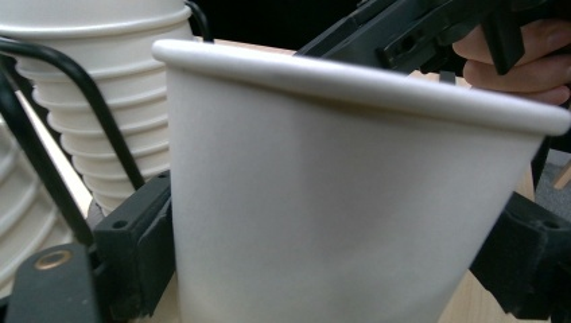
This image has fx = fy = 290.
[INFO] the spot at pixel (28, 120) distance from viewpoint: 103 mm.
[INFO] the spot at pixel (255, 160)/the spot at pixel (69, 81) farther from lens: The spot at pixel (69, 81).
[INFO] the spot at pixel (387, 217) observed depth: 48 mm.
[INFO] depth at the spot at pixel (131, 246): 61 mm.
[INFO] measured depth of the spot at pixel (41, 88): 131 mm.
[INFO] the spot at pixel (496, 238) camera depth: 69 mm.
[INFO] Distance (the spot at pixel (387, 217), the spot at pixel (131, 246)): 52 mm.
